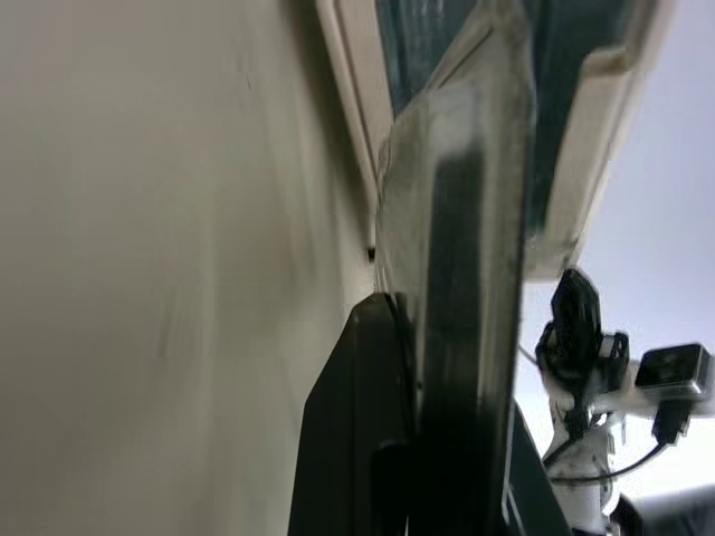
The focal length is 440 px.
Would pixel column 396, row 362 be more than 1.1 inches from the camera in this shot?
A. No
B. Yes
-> B.
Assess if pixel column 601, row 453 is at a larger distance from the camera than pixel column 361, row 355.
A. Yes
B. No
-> A.
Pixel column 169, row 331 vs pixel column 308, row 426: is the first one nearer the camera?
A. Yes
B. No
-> B.
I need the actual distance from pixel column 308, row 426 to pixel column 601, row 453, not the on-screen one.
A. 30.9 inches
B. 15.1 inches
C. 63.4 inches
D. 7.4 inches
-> B.
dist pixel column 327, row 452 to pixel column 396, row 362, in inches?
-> 0.7 inches.
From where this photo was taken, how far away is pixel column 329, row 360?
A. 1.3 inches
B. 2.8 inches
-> B.
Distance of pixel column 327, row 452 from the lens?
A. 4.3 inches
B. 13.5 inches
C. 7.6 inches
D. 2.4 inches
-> D.
